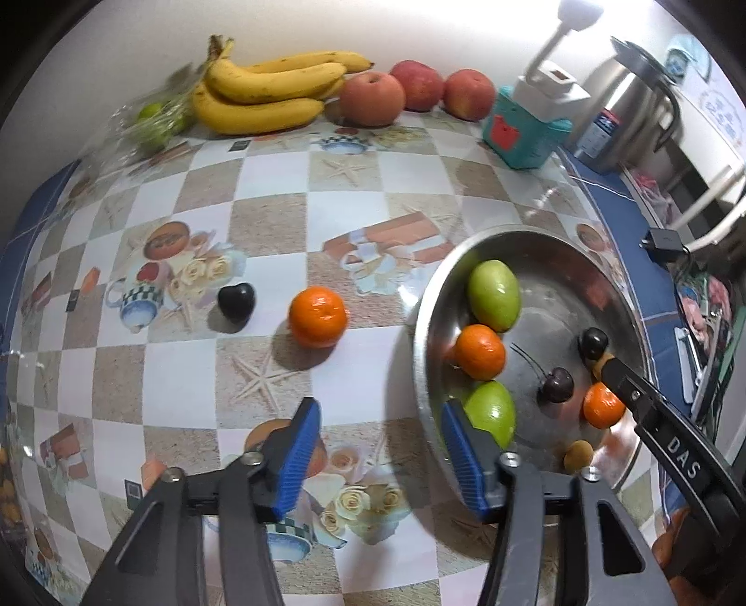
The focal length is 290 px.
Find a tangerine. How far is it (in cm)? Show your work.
Pixel: (317, 314)
Endpoints: (318, 286), (318, 347)
Size in pixels = 347 − 286 = 61 px
Actual size ≈ 3.6 cm
Depth = focal length × actual size / size in pixels = 290 × 3.6 / 61 = 17.1 cm
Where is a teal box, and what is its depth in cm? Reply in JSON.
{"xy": [524, 141], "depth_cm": 23.7}
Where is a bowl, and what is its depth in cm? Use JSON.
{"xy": [568, 295], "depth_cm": 22.4}
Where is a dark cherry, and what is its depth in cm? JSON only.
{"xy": [237, 299], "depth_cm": 16.7}
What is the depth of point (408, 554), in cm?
14.5
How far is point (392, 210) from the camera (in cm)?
22.6
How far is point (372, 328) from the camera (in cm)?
19.4
